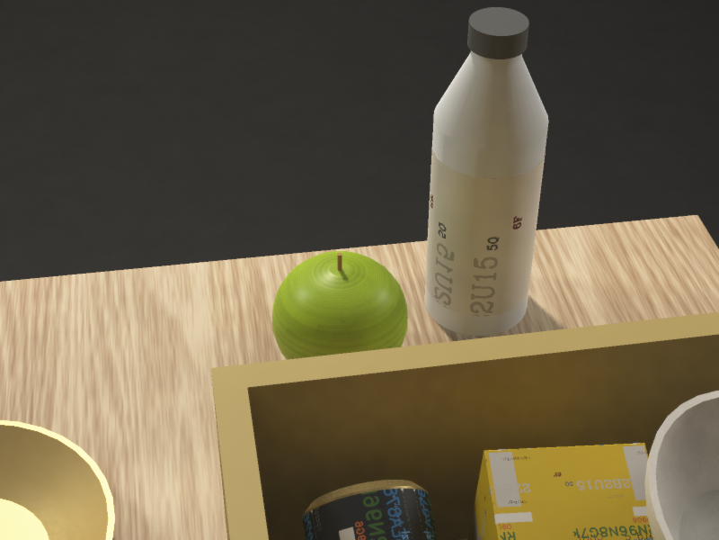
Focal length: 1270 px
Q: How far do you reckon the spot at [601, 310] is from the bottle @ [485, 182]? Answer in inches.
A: About 5.3 inches
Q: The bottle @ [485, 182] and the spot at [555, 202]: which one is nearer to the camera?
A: The bottle @ [485, 182]
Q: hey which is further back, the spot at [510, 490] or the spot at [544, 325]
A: The spot at [544, 325]
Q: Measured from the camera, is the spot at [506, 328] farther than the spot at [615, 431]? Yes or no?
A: Yes
